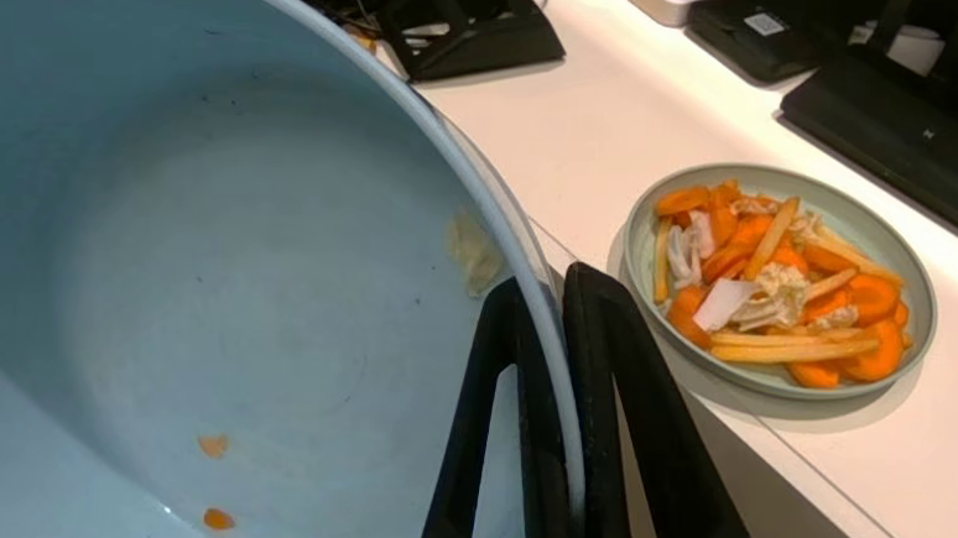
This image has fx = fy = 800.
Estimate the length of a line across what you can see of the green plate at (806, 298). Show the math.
True size ≈ 19.8 cm
Endpoints: (640, 199), (916, 364)
Size in the image = sqrt((916 - 640)^2 + (364 - 199)^2) = 322 px
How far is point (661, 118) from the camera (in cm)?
63.5
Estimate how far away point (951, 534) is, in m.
0.43
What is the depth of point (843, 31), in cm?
70.5
